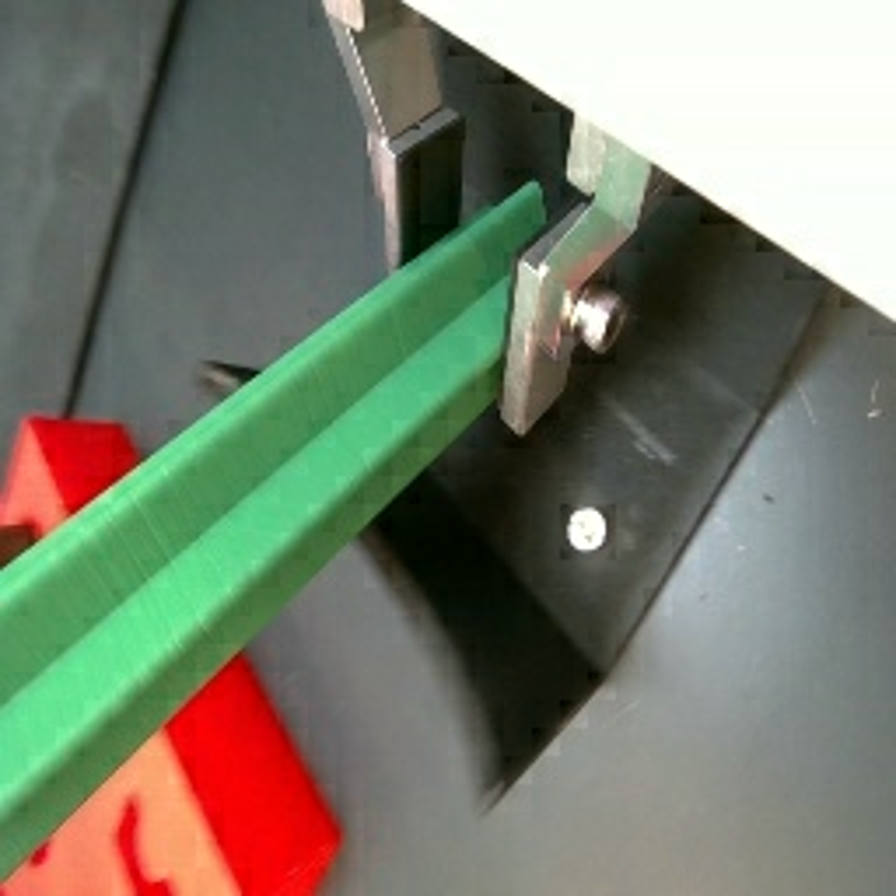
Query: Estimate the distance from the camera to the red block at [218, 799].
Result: Approximately 20.8 cm
